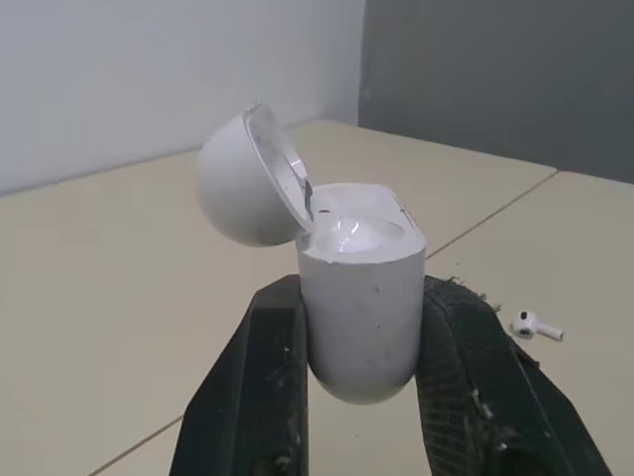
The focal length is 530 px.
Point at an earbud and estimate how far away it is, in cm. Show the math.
Location: (524, 325)
Endpoints: (514, 320), (562, 336)
Size in pixels = √((562 - 514)² + (336 - 320)²) = 51 px
Real size ≈ 3.0 cm
Depth = focal length · real size / size in pixels = 530 · 3.0 / 51 = 31.2 cm
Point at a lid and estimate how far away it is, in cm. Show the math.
Location: (254, 191)
Endpoints: (218, 129), (286, 241)
Size in pixels = √((286 - 218)² + (241 - 129)²) = 131 px
Real size ≈ 2.0 cm
Depth = focal length · real size / size in pixels = 530 · 2.0 / 131 = 8.1 cm
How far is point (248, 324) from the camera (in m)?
0.075
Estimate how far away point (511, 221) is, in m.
0.496
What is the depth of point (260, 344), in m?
0.071
